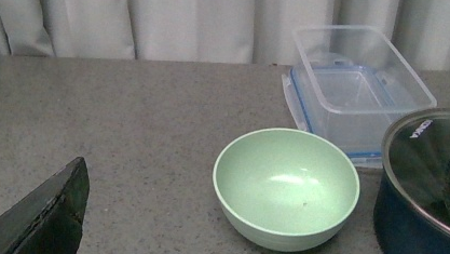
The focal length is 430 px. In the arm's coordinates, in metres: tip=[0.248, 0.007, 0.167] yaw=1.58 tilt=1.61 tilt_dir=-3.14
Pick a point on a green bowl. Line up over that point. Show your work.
Green bowl: at (285, 188)
Going straight down, the gripper lands: below the image
Error right in the image ≈ 0.050 m
Error up in the image ≈ 0.257 m
Image right, in the arm's axes = (cos(yaw), sin(yaw)) = (cos(1.58), sin(1.58)) = (-0.009, 1.000)
Image up, in the arm's axes = (-sin(yaw), cos(yaw)) = (-1.000, -0.009)
Move = error right * image right + error up * image up = 0.050 * (-0.009, 1.000) + 0.257 * (-1.000, -0.009) = (-0.257, 0.048) m
Target = tip + move = (0.248, 0.007) + (-0.257, 0.048) = (-0.009, 0.055) m
Distance to move = sqrt((-0.257)^2 + 0.048^2) = 0.261 m
Lined up already (within 0.02 m)? 0.261 >= 0.02, so no
